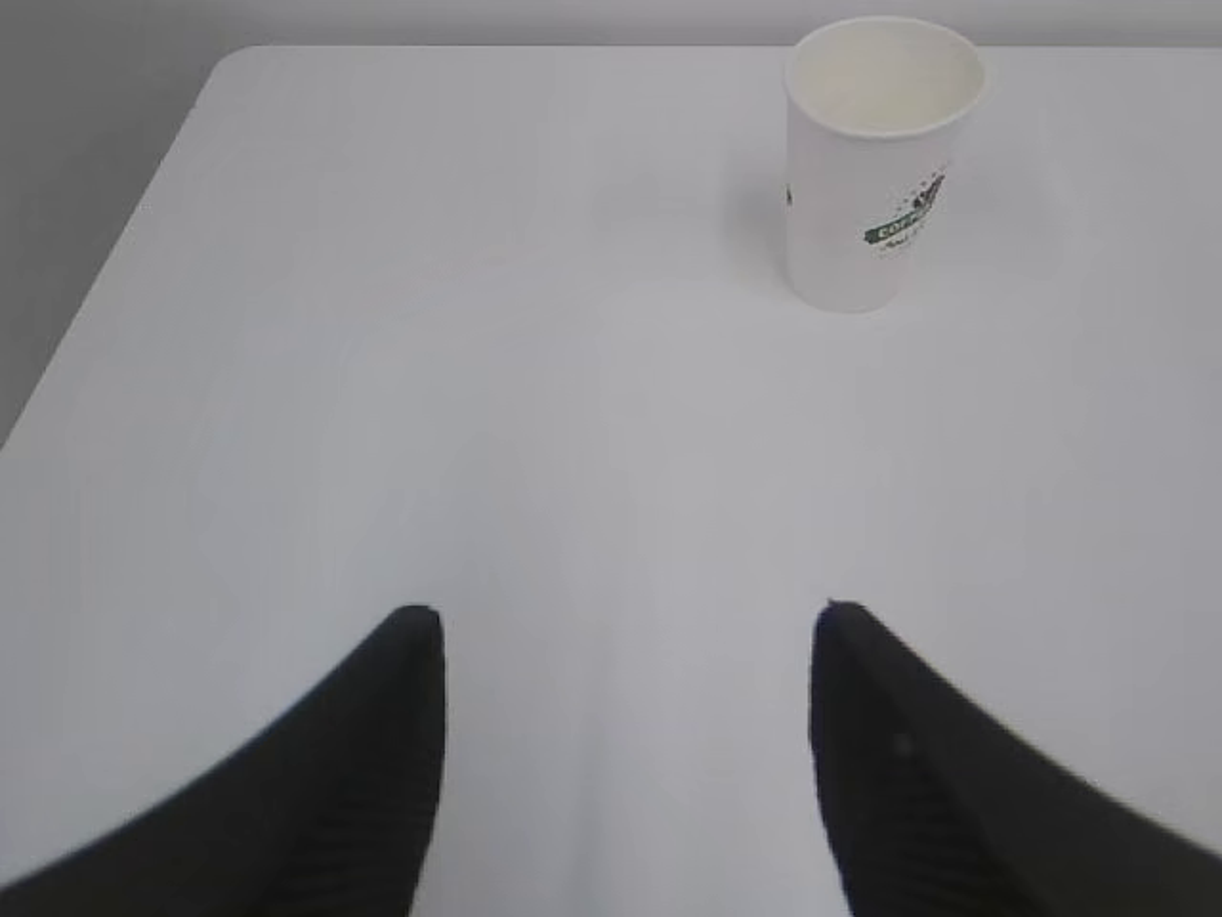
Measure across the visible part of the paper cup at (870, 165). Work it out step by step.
Real size ~ 6.9 cm
Endpoints: (785, 165), (949, 165)
Apparent size = 949 - 785 = 164 px
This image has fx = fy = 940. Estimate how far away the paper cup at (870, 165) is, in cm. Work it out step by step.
Distance from the camera = focal length * real size / apparent size = 940 * 6.9 / 164 = 39.5 cm
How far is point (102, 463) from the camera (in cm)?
43.6
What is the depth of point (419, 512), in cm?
41.1
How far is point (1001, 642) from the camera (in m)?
0.363
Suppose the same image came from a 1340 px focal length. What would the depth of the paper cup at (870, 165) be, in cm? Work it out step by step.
Distance from the camera = focal length * real size / apparent size = 1340 * 6.9 / 164 = 56.4 cm
